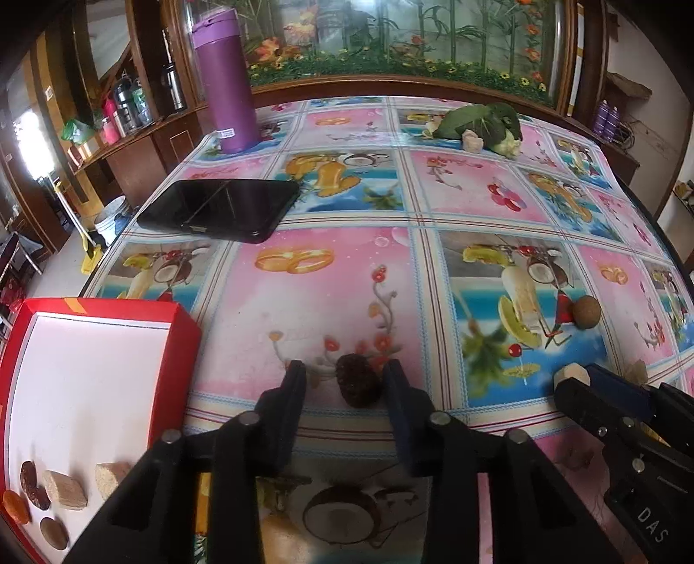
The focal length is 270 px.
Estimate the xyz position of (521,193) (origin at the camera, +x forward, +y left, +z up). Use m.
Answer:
(0.218, -0.187, 0.111)

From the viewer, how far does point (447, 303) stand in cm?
14.9

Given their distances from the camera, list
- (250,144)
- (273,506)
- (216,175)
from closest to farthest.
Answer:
(273,506) < (216,175) < (250,144)

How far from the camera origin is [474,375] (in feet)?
0.40

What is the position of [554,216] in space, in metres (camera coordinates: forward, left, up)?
(0.196, -0.212, 0.083)

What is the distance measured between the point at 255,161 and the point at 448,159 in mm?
228

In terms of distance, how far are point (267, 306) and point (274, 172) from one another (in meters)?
0.18

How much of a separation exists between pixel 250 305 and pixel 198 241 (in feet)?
0.31

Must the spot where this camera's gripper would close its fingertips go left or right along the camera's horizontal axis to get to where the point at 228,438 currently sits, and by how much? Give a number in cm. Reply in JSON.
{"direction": "left", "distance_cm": 3.4}

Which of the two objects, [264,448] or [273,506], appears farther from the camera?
[273,506]

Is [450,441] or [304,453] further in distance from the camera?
[304,453]

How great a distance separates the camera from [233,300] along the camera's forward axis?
160mm

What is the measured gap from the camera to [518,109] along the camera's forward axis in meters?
0.76

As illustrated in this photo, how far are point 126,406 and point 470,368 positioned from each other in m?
0.20

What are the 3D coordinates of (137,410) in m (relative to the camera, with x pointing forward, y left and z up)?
(0.110, 0.119, -0.064)

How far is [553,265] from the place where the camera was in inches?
6.29

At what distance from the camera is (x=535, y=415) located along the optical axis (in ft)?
0.34

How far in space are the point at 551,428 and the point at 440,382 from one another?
0.07 meters

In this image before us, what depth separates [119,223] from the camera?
108.6 centimetres

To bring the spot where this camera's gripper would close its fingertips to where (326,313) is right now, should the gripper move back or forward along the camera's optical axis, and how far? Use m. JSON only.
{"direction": "forward", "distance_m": 0.020}

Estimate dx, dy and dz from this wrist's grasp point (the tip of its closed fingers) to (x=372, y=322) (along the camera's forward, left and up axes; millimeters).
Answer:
(14, -16, 22)

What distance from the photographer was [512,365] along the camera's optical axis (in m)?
0.12

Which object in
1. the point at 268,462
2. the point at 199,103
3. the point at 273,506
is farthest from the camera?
the point at 199,103

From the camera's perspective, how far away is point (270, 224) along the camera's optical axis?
19.1 cm

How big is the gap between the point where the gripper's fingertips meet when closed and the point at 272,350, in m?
0.04

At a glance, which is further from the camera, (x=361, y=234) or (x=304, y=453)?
(x=361, y=234)

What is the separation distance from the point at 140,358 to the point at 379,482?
15.4 cm
